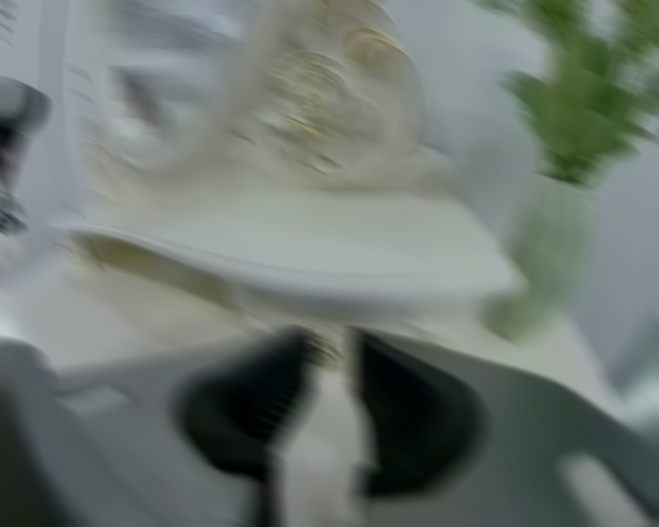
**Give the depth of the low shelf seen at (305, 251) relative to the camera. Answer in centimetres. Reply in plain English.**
Its depth is about 12.3 cm.

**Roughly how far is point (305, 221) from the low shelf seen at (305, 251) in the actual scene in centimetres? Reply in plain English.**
The distance is about 4.6 cm.

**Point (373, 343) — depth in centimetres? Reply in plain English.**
About 10.0 cm.

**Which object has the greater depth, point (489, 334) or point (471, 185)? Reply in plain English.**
The more distant is point (471, 185).

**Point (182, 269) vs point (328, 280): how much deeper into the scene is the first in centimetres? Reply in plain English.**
My estimate is 18.6 cm.

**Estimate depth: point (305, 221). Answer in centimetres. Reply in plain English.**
16.1 cm from the camera.

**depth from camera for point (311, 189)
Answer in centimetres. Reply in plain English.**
Depth: 22.1 cm.

